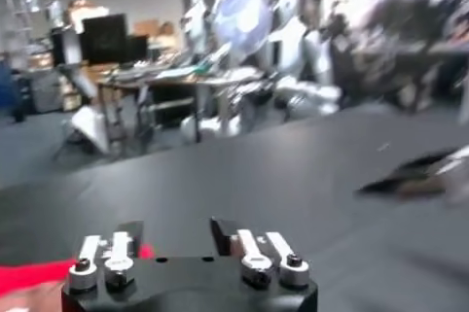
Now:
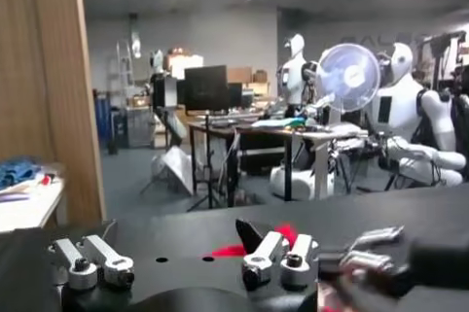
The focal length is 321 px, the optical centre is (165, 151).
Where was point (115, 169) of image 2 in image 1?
[22, 137]
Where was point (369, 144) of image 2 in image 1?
[263, 87]
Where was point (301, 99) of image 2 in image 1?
[204, 48]
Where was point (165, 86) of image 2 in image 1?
[65, 40]
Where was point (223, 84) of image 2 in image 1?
[124, 34]
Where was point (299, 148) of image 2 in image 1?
[206, 96]
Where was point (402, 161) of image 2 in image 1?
[291, 100]
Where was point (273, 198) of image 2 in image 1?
[184, 146]
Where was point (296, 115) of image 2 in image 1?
[199, 64]
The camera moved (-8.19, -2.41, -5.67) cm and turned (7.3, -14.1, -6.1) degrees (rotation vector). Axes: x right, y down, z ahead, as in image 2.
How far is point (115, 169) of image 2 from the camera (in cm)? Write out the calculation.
Same point in image 1: (22, 137)
Lens distortion: small
With the camera's turn undone = (22, 137) rotated by (-7.3, 14.1, 6.1) degrees = (109, 168)
Disparity in x = 109 - 115 = -6 px, too small to triangulate
Depth ~ 475.0 cm
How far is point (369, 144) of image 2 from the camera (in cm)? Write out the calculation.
Same point in image 1: (263, 87)
Lens distortion: small
With the camera's turn undone = (263, 87) rotated by (-7.3, 14.1, 6.1) degrees = (361, 140)
Disparity in x = 361 - 369 = -8 px, too small to triangulate
Depth ~ 168.6 cm
